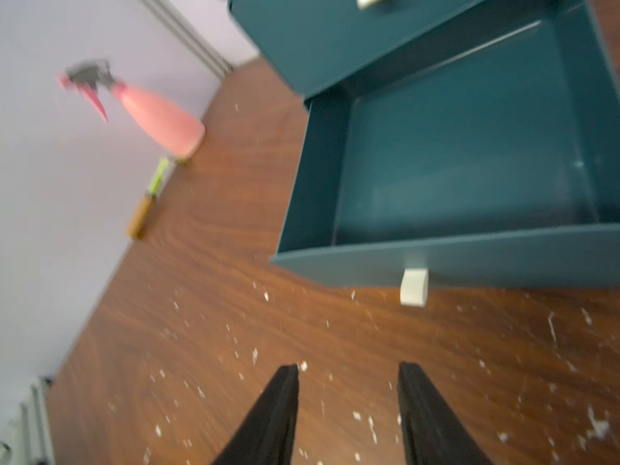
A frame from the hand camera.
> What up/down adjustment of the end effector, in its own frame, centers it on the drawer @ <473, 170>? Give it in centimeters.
Up by 3.6 centimeters.
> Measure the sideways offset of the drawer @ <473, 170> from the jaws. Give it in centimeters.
Right by 9.5 centimeters.
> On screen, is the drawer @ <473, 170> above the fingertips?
Yes.
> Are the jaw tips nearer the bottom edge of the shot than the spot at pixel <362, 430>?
No.
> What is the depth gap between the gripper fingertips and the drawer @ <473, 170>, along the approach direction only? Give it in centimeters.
12.2 centimeters.
